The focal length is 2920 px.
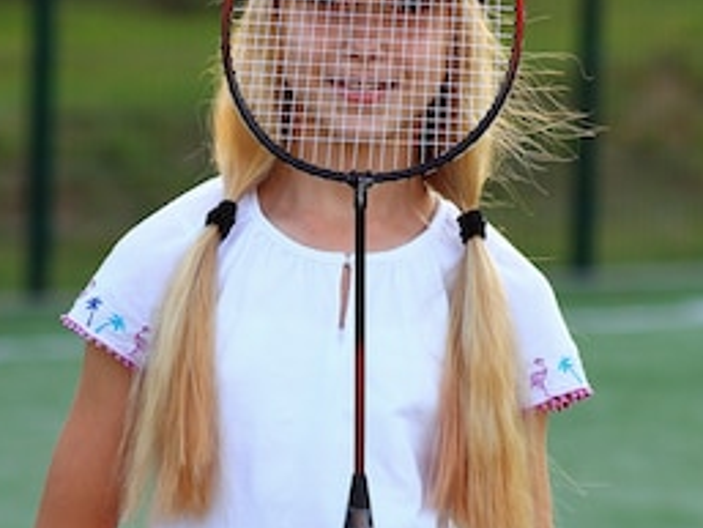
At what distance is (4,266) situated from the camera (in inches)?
502

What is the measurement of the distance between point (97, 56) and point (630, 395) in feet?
11.3

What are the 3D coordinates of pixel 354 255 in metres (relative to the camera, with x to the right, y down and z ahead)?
(0.00, -0.01, 2.85)

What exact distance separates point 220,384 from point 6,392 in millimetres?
6656

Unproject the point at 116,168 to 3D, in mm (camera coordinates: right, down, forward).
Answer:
(-1030, -420, 12766)

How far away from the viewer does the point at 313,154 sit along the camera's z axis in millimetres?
2868

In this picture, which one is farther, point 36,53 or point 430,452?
point 36,53

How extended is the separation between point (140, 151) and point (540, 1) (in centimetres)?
192

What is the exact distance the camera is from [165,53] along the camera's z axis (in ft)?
40.7

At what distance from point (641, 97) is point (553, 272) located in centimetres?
164

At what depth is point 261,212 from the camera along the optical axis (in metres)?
2.92

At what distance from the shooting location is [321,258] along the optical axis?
2864 mm

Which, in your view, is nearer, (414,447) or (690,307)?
(414,447)

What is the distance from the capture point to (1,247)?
43.2 feet

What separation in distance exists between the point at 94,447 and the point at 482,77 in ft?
1.74

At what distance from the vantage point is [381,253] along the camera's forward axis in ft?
9.43

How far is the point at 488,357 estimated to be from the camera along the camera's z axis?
282 cm

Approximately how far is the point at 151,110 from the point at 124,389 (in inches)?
392

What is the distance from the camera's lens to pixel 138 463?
283 cm

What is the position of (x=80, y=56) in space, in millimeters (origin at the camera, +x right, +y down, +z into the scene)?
(-1110, -853, 11953)

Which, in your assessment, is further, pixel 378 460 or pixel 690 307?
pixel 690 307
